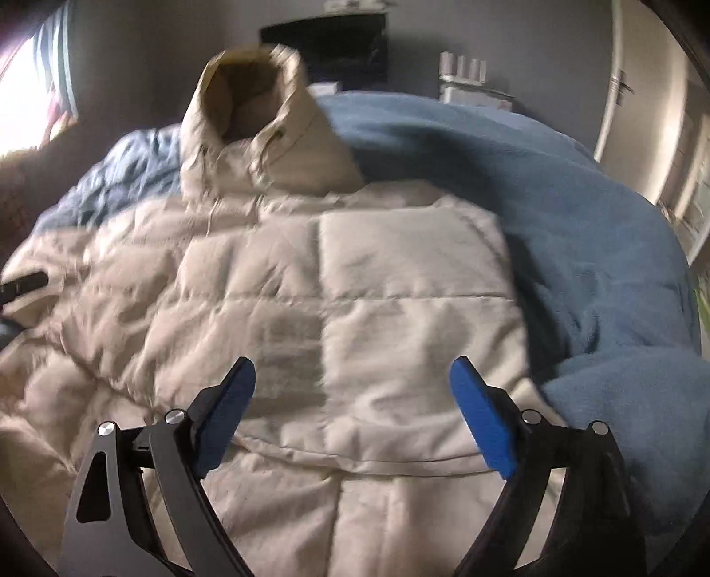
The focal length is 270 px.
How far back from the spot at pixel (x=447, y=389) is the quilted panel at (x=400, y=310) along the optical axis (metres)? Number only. 0.035
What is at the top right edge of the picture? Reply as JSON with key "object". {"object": "white door"}
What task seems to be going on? folding a jacket
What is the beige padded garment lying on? The beige padded garment is lying on a blue blanket.
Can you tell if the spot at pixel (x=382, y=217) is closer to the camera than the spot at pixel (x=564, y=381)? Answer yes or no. no
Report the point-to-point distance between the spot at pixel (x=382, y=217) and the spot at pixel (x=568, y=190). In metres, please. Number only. 0.269
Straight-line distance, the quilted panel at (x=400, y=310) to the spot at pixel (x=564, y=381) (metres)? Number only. 0.117
